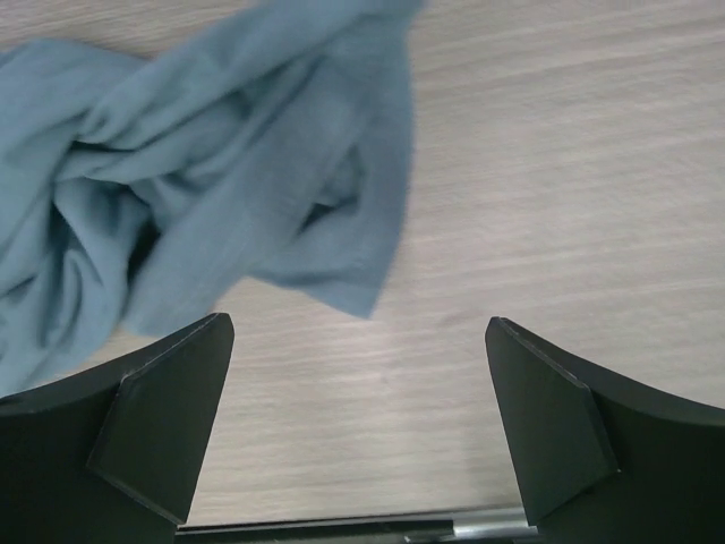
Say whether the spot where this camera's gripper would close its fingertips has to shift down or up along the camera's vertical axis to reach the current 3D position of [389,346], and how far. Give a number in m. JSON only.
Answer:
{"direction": "down", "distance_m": 0.030}

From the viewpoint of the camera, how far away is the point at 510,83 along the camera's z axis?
235 mm

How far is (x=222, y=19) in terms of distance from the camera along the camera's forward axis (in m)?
0.23

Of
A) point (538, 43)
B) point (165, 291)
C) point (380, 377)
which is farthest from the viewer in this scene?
point (380, 377)

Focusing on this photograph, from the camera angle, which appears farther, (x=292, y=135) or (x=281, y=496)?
(x=281, y=496)

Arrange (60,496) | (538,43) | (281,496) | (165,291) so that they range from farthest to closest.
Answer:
(281,496), (165,291), (538,43), (60,496)

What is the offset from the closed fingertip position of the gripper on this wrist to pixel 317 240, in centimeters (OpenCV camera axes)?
(-2.5, -3.6, 11.8)

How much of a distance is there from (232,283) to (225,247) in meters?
0.03

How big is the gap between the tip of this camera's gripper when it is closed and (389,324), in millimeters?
134

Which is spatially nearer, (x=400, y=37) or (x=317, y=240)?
(x=400, y=37)

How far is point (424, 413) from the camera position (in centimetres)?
29.9

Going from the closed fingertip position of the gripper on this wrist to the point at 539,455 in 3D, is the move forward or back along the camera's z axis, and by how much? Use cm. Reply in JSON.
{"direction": "back", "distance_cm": 4.5}

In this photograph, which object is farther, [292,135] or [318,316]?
[318,316]

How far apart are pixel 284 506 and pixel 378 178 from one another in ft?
0.82

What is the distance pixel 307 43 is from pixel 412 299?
0.16 m

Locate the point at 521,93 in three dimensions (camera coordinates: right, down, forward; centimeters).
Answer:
(8.4, -9.5, 23.6)

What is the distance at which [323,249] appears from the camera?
269mm

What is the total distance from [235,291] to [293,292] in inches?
1.48

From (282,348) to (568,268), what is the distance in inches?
7.27

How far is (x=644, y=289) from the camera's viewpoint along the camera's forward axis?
10.42 inches

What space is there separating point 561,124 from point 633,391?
0.20m

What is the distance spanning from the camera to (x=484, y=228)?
0.851 ft

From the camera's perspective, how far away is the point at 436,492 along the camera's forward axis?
0.32m

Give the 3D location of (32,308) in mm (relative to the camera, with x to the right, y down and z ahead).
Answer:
(-187, 21, 247)

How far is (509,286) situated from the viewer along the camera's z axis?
0.27 meters

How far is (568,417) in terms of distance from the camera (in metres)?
0.09

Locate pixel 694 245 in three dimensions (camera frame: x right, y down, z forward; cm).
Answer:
(19.2, -1.5, 25.5)
